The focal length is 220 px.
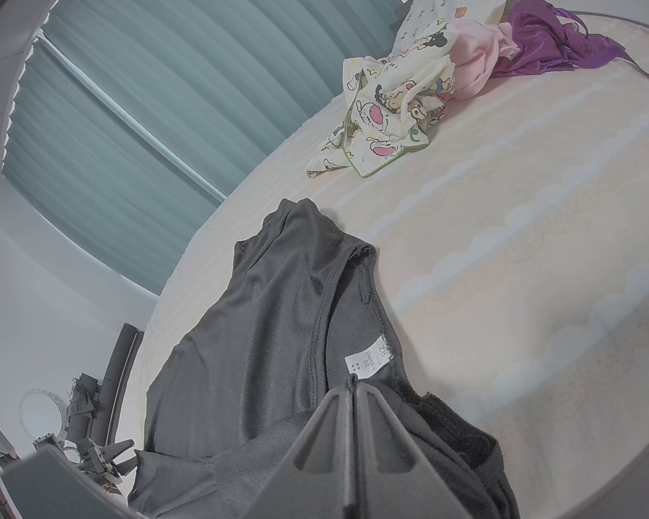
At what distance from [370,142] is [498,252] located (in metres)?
0.22

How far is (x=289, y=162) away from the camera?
0.63m

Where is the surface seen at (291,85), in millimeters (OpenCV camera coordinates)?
(-227, -1095, 1189)

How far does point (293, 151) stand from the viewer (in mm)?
716

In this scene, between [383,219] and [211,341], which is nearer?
[383,219]

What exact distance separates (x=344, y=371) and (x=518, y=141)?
23.7 cm

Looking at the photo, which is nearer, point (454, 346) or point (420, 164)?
point (454, 346)

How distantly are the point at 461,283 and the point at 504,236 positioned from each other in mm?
42

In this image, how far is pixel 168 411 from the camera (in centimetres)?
27.1

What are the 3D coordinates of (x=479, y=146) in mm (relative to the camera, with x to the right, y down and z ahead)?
(142, -109, 165)

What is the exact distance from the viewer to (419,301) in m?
0.13

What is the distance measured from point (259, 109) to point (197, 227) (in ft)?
3.56

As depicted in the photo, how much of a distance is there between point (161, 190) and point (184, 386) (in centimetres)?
179.1

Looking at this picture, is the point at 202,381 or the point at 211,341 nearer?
the point at 202,381

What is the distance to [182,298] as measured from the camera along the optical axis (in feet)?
2.01

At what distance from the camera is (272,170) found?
0.73 m

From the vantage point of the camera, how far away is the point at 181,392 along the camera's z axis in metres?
0.27

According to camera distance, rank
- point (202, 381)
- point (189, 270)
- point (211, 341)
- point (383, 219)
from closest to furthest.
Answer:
point (383, 219) → point (202, 381) → point (211, 341) → point (189, 270)

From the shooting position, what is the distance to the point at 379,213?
0.20m

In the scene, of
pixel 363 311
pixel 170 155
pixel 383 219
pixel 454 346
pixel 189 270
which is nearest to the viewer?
pixel 454 346

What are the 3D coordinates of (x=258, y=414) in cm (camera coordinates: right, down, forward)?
(-5.6, 12.4, 15.1)

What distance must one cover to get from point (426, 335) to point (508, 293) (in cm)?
5.1

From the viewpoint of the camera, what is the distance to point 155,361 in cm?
50.2
